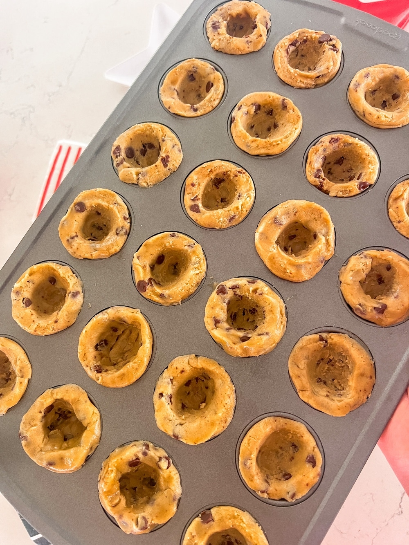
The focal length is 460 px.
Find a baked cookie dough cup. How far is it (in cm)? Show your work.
Pixel: (140, 487)
Edge pixels: (134, 441), (145, 532)
Apparent size = √((145 − 134)² + (532 − 441)²) = 92 px
True size ≈ 4.7 cm
Distance = focal length × true size / apparent size = 460 × 4.7 / 92 = 23.5 cm
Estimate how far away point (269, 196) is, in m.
0.261
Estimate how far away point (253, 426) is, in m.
0.236
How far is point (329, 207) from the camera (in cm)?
25.6
